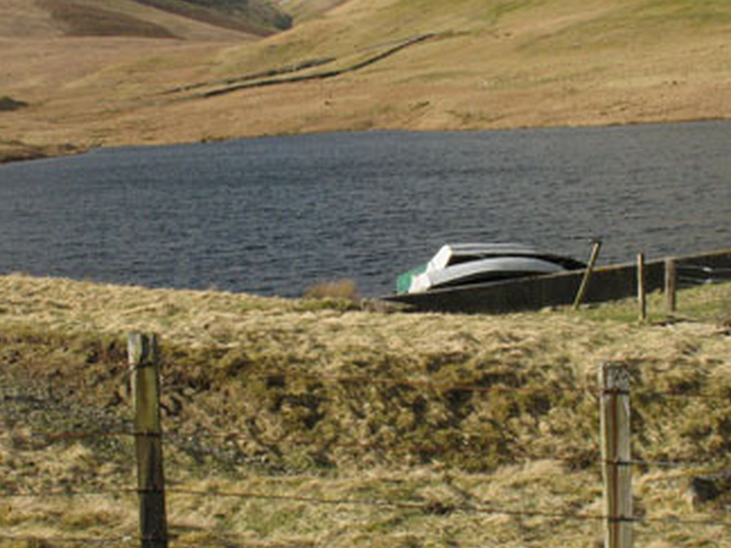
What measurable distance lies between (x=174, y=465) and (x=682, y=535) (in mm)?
6543

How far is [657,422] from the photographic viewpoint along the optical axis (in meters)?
17.4

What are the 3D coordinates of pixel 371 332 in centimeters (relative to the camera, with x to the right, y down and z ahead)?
(9, 105, 2073)

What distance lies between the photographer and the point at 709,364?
64.3 ft

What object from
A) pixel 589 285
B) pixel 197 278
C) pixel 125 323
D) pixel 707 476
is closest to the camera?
pixel 707 476

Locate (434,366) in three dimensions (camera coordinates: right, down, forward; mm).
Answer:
(1102, 1491, 18681)

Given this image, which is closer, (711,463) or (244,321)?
(711,463)

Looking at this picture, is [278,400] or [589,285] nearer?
[278,400]

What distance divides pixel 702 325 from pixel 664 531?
40.8ft

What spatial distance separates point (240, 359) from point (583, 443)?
545 centimetres

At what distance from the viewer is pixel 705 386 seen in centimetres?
1858

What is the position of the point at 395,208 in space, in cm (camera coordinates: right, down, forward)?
(159, -347, 6131)

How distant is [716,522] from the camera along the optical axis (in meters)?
12.8

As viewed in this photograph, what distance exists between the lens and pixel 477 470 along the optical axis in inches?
627

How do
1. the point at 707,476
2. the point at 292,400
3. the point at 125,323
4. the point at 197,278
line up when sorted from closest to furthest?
the point at 707,476 < the point at 292,400 < the point at 125,323 < the point at 197,278

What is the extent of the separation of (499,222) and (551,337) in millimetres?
34451

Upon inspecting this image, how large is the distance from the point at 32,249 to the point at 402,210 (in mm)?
18827

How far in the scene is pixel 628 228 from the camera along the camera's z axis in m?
50.2

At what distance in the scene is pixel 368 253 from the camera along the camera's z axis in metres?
47.9

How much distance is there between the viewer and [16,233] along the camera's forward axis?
6059cm

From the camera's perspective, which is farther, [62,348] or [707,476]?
[62,348]

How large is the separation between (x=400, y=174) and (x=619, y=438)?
70546mm

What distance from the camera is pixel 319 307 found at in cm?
2589
